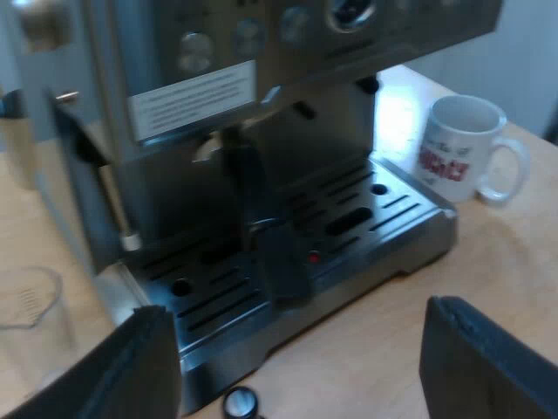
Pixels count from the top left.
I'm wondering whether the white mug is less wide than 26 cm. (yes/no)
Yes
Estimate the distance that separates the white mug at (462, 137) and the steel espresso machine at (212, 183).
26.4 cm
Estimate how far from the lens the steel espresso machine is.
45.8 cm
